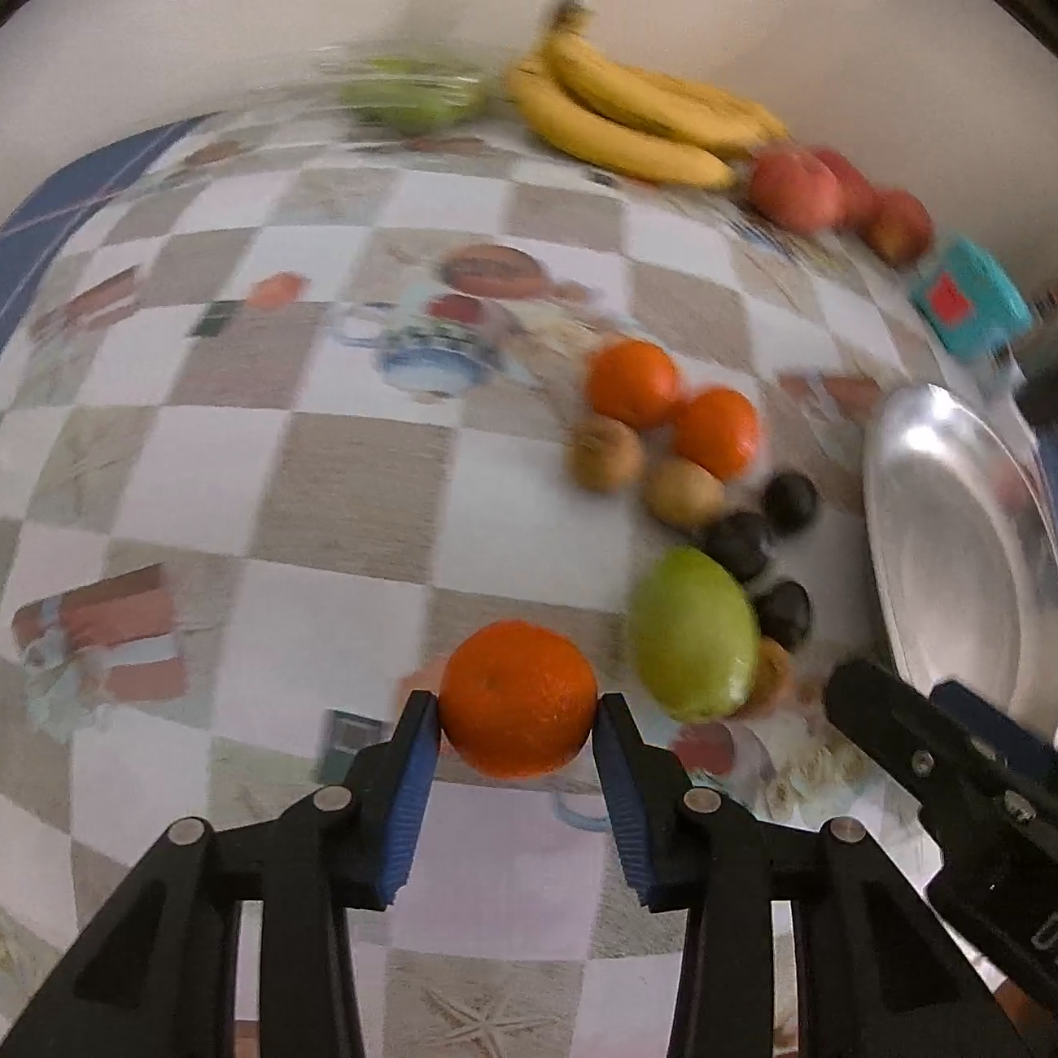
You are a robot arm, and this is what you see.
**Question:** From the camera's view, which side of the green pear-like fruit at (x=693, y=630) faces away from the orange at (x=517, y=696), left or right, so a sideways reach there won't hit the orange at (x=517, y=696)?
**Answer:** right

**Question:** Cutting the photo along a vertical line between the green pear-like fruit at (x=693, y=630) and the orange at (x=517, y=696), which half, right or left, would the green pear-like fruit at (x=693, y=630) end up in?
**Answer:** right

